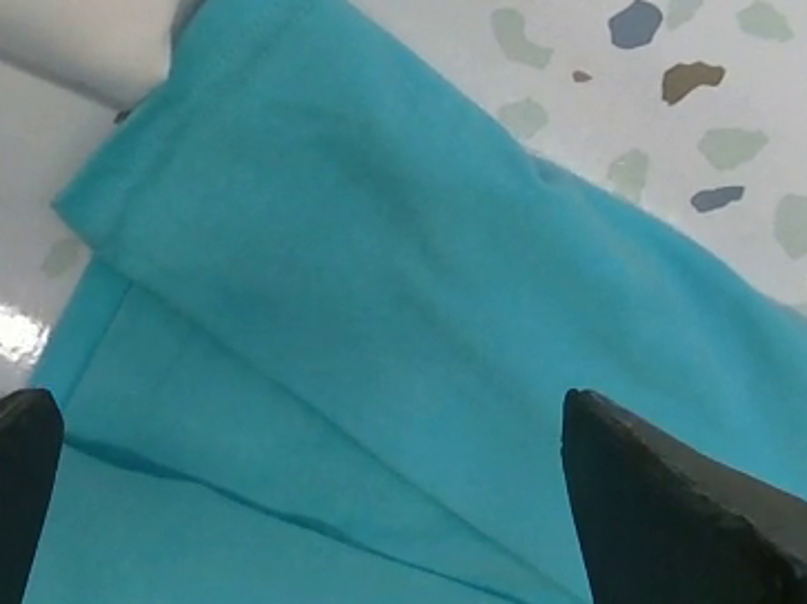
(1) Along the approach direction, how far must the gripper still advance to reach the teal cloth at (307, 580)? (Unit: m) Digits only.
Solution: 0.012
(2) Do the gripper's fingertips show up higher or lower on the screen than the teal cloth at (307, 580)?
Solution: higher
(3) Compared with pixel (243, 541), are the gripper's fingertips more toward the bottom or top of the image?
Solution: top
